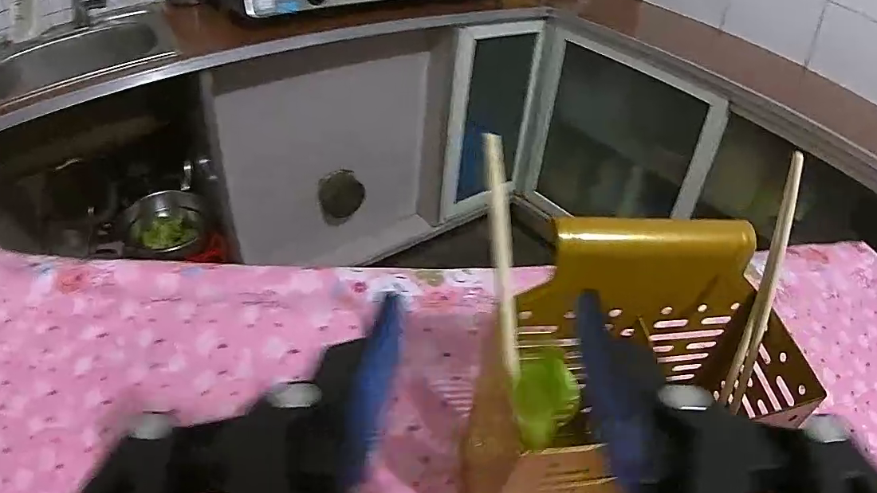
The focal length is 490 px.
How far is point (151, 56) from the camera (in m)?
0.70
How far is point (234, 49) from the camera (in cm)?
76.3
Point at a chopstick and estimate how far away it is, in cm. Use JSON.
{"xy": [493, 152], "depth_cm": 20.1}
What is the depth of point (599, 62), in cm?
125.7
